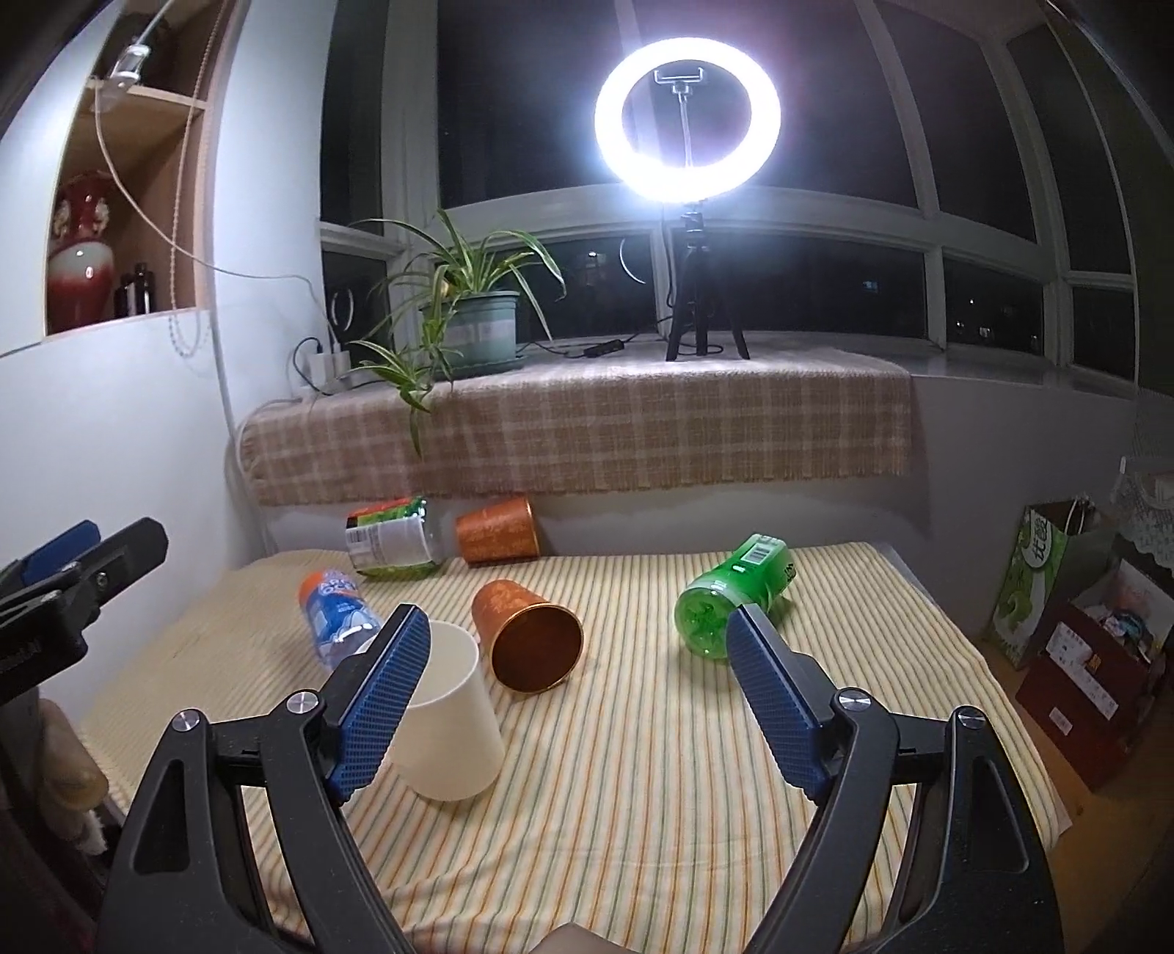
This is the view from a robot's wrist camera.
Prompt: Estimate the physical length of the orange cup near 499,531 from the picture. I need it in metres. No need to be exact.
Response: About 0.09 meters.

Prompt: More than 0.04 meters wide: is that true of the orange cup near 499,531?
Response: Yes.

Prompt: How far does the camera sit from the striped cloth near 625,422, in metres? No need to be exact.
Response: About 0.48 meters.

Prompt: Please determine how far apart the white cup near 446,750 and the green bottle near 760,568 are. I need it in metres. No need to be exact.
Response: About 0.26 meters.

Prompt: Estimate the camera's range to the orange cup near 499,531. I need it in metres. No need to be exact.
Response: About 0.47 meters.

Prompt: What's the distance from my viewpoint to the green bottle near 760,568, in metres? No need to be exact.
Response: About 0.34 meters.

